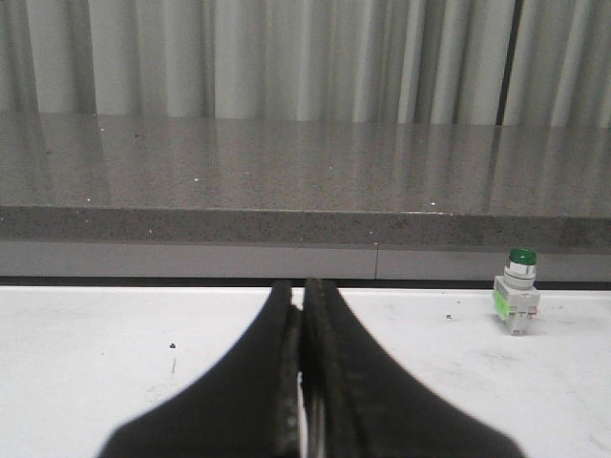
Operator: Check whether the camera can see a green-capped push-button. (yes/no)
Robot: Yes.
